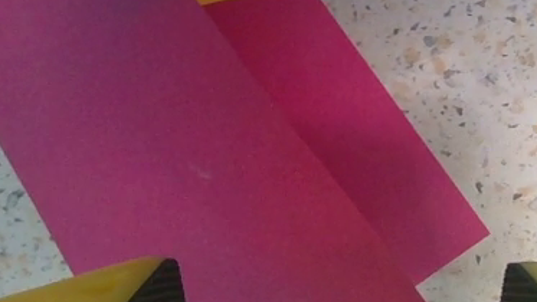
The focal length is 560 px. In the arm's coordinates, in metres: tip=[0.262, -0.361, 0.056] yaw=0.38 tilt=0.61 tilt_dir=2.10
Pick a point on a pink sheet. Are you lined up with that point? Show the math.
Pink sheet: at (294, 46)
Going straight down, the gripper lands at: (361, 244)
Gap right in the image ≈ -0.017 m
Gap up in the image ≈ 0.049 m
Image right, in the arm's axes = (cos(yaw), sin(yaw)) = (cos(0.38), sin(0.38)) = (0.929, 0.371)
Image up, in the arm's axes = (-sin(yaw), cos(yaw)) = (-0.371, 0.929)
Move = gap right × image right + gap up × image up = -0.017 × (0.929, 0.371) + 0.049 × (-0.371, 0.929) = (-0.034, 0.039) m
Goal = tip + move = (0.262, -0.361) + (-0.034, 0.039) = (0.228, -0.322) m
Length of the move = √((-0.034)² + 0.039²) = 0.052 m
Lined up (within 0.02 m)? 0.052 ≥ 0.02, so no
